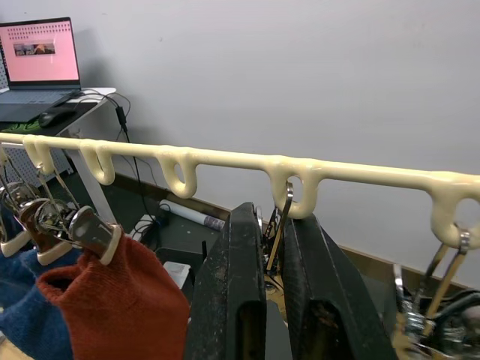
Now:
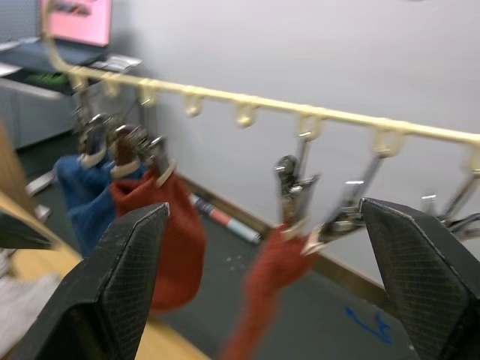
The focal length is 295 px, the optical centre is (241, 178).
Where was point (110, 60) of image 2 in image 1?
[84, 95]
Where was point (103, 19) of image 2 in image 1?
[68, 55]
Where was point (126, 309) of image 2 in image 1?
on the gripper
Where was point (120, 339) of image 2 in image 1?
on the gripper
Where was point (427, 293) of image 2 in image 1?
on the gripper
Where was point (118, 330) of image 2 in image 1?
on the gripper
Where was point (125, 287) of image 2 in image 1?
on the gripper
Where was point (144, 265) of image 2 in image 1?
on the gripper
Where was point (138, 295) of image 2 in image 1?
on the gripper
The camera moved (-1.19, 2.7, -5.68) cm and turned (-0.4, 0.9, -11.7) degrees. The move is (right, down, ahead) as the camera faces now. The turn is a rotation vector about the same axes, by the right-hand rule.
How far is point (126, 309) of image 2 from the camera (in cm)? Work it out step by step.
Match in image 1: it moves with the camera, so can't triangulate
Depth ≈ 6.8 cm
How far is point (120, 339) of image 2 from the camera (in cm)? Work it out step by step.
Match in image 1: it moves with the camera, so can't triangulate
Depth ≈ 6.6 cm
